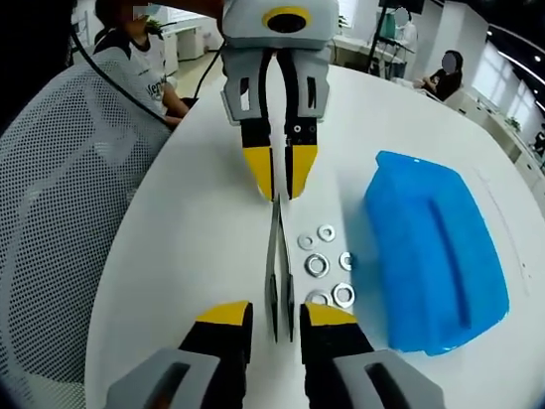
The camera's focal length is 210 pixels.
Estimate depth: pixel 359,312.
[a] 244 mm [b] 130 mm [c] 461 mm [d] 869 mm
b
whats closer to the camera pixel 419,312 or pixel 179,70
[a] pixel 419,312 [b] pixel 179,70
a
Could you estimate how far pixel 184,324 is from the camera?
[a] 253 mm [b] 117 mm [c] 548 mm
b
